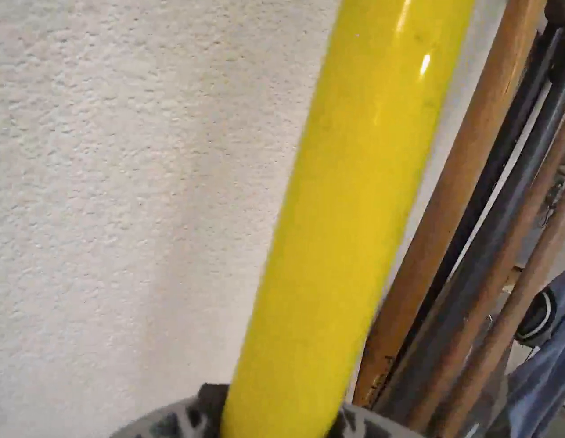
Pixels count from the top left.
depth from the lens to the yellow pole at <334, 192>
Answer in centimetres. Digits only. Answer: 9.0
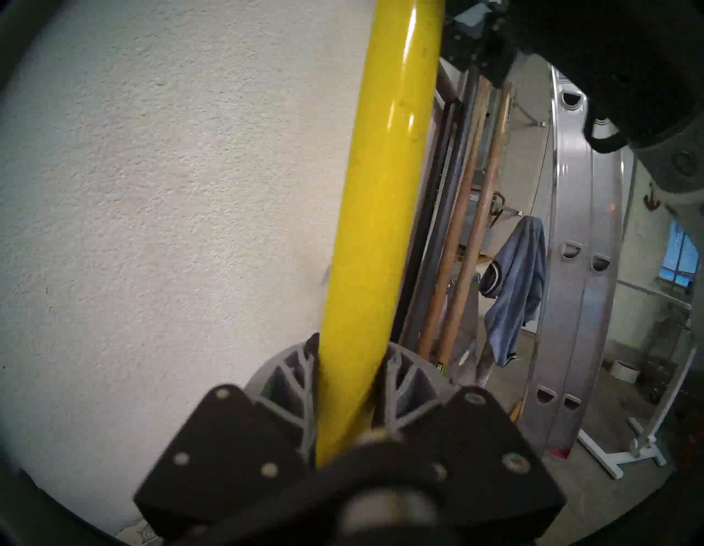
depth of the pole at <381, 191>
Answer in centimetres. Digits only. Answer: 9.2
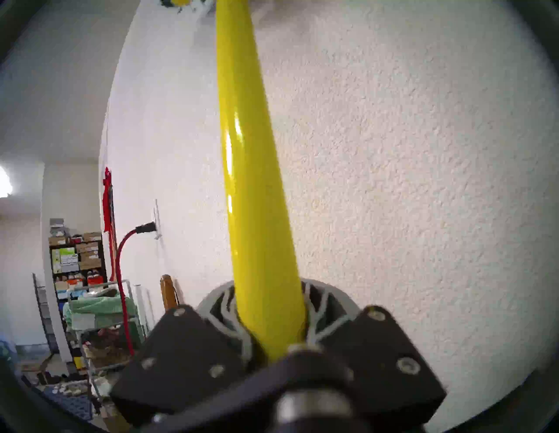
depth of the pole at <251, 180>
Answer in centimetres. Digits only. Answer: 8.9
